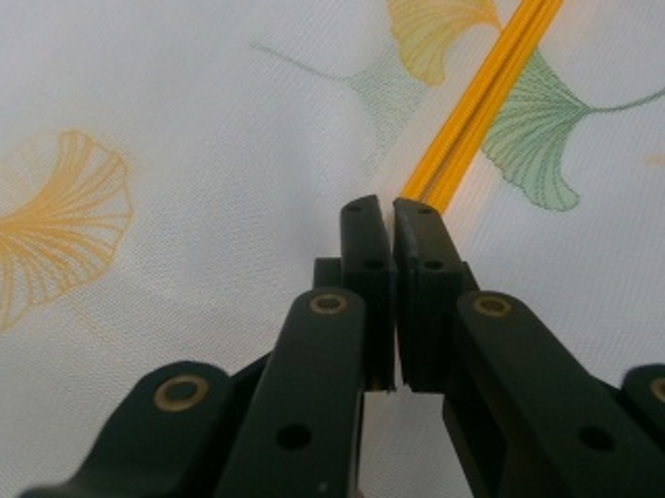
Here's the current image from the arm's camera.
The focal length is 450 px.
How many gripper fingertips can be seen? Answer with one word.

Two

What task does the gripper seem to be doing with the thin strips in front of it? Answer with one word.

Grasping

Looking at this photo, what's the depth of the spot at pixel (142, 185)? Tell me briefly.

The spot at pixel (142, 185) is at a depth of 0.129 m.

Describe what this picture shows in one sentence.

A black two-fingered gripper points at the ends of thin orange-yellow strips lying on a white cloth printed with yellow and green ginkgo leaves.

